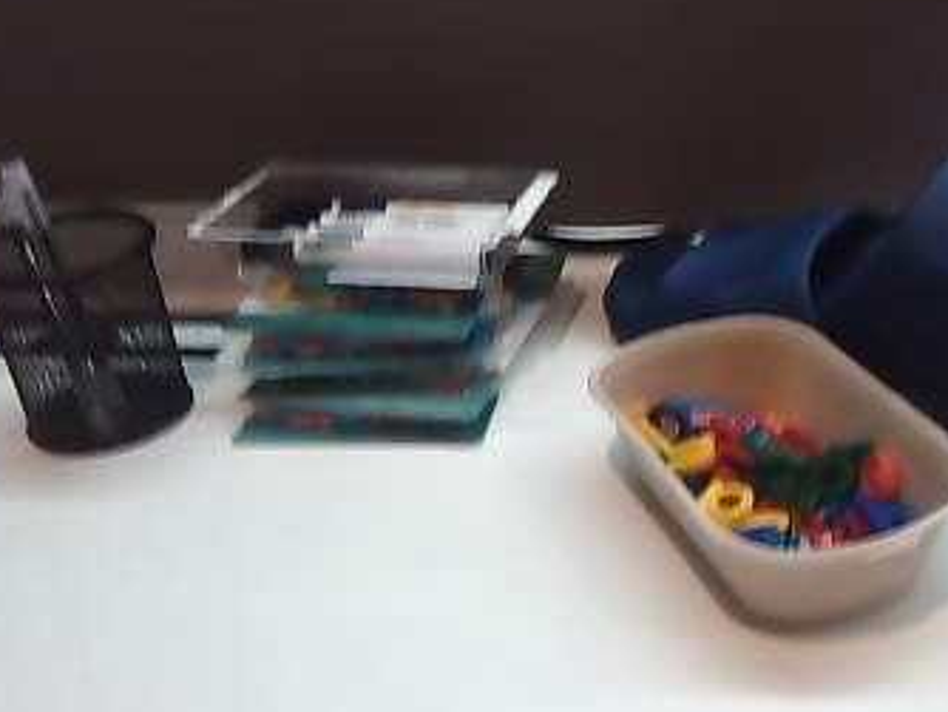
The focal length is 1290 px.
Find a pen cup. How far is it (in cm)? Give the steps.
Pixel: (80, 327)
Opposite edges: (54, 235), (103, 450)
Apparent span = √((103 − 54)² + (450 − 235)²) = 221 px
True span ≈ 11.1 cm
Distance from the camera = focal length × true span / apparent span = 1290 × 11.1 / 221 = 64.8 cm
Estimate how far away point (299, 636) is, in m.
0.517
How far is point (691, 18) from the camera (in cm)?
71.2
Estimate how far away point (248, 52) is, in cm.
75.3
